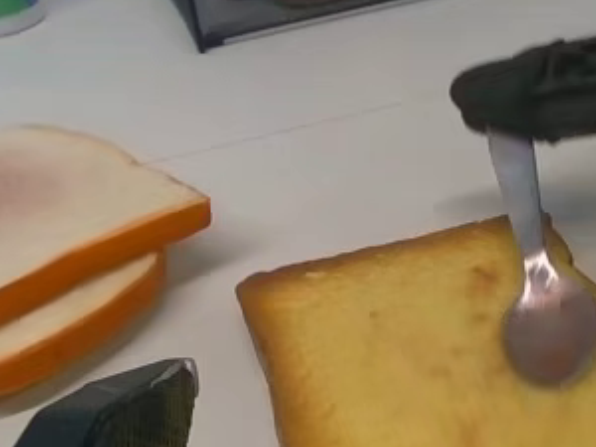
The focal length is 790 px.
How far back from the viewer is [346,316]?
24.3 centimetres

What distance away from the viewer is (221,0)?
0.591 metres

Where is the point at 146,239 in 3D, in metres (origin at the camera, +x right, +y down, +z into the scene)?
(-0.053, 0.007, 0.285)

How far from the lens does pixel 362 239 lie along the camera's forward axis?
30.8cm

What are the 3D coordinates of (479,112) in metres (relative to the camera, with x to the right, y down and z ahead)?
(0.060, -0.036, 0.259)

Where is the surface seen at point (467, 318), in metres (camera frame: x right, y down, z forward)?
(0.051, 0.029, 0.233)

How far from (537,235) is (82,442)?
0.198 meters

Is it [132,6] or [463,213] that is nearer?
[463,213]

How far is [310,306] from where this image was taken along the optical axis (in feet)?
0.822

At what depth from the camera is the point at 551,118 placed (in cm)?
24.3

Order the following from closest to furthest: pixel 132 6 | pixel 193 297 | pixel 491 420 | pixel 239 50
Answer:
pixel 491 420
pixel 193 297
pixel 239 50
pixel 132 6

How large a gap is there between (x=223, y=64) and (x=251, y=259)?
215 millimetres

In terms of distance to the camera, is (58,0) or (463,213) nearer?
(463,213)

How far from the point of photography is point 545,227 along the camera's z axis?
26.3 centimetres

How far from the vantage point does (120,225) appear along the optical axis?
28.0 centimetres

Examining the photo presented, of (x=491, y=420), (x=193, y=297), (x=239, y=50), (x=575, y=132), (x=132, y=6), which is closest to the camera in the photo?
(x=491, y=420)

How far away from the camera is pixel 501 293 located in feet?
0.788

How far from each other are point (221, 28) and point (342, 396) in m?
0.367

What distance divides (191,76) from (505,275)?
0.944 feet

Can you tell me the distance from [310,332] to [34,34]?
17.17 inches

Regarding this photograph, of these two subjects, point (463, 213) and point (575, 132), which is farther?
point (463, 213)

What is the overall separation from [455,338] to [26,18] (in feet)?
1.595

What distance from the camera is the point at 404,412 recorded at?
0.673ft
